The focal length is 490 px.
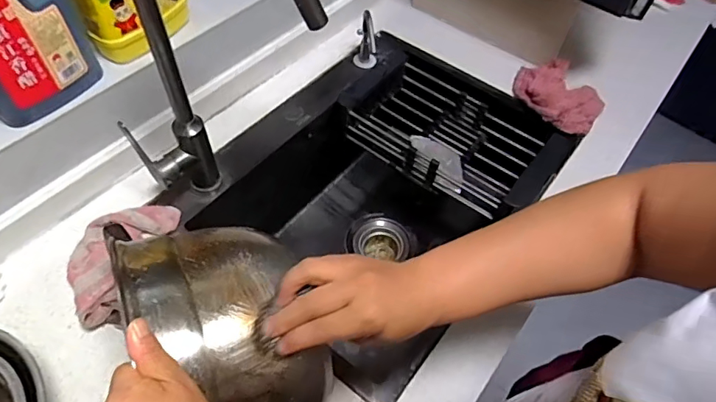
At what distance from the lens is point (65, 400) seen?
550 millimetres

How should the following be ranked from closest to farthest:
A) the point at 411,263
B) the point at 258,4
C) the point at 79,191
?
the point at 411,263
the point at 79,191
the point at 258,4

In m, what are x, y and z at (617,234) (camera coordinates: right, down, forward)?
(0.207, 0.027, 0.392)

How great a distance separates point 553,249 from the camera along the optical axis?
404 millimetres

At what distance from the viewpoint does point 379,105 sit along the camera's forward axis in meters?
0.936

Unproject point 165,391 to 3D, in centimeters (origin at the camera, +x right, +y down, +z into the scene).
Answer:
(-12.5, 12.4, 32.0)

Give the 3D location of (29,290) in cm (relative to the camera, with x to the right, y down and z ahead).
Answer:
(-41.4, 11.3, 62.1)

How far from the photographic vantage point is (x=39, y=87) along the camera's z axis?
58.7 centimetres

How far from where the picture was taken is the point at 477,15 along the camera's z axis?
1010 mm

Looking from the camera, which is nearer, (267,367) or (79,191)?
(267,367)

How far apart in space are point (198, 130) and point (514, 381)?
0.526m

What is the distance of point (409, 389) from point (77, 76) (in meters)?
0.564

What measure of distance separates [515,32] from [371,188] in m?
0.439

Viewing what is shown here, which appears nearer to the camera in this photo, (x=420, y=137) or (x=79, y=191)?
(x=79, y=191)

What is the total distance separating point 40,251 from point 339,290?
49.5cm

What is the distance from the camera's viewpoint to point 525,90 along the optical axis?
0.854m

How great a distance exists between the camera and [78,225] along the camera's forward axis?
0.674 meters

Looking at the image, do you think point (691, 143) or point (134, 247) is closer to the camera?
point (134, 247)

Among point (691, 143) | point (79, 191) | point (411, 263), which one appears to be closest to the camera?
point (411, 263)

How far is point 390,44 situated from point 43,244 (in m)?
0.662

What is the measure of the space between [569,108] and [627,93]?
0.287 m

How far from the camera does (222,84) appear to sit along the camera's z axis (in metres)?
0.808

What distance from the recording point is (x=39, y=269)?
25.11 inches
